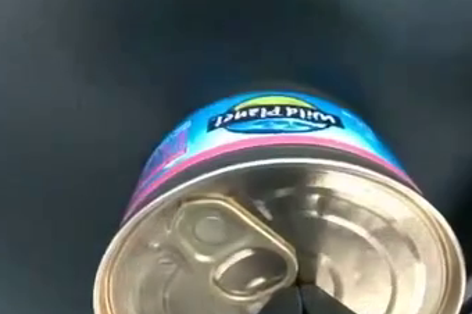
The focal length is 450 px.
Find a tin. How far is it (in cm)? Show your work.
Pixel: (276, 203)
Edges: (101, 260), (436, 211)
Size in the image = sqrt((436 - 101)^2 + (260 - 211)^2) = 339 px
True size: about 7.4 cm
Depth = focal length * true size / size in the image = 450 * 7.4 / 339 = 9.8 cm
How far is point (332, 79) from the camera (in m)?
0.119
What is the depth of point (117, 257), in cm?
9.8
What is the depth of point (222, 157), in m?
0.095
